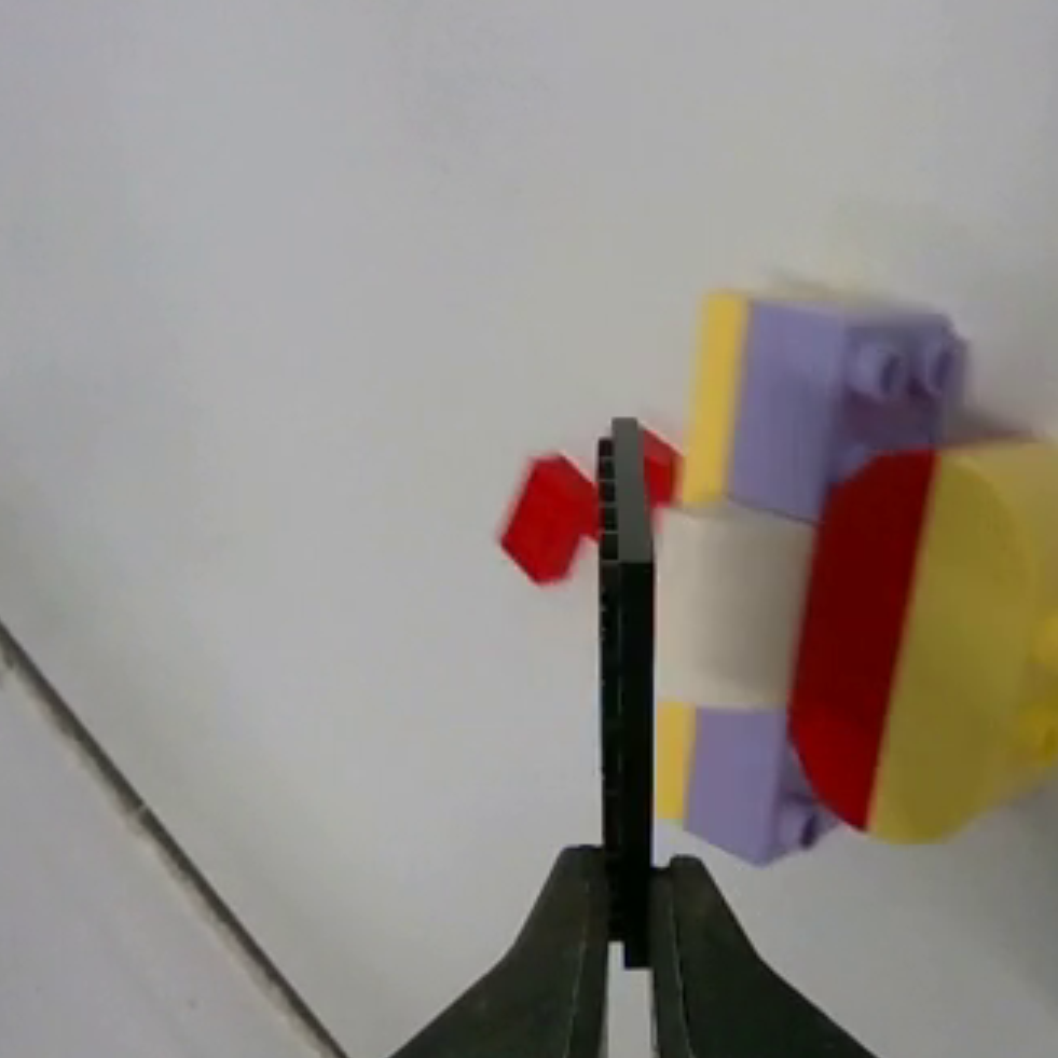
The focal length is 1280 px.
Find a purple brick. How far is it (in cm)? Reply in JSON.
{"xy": [842, 383], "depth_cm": 19.4}
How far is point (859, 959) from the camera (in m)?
0.255
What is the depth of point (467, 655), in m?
0.317
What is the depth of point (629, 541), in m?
0.121
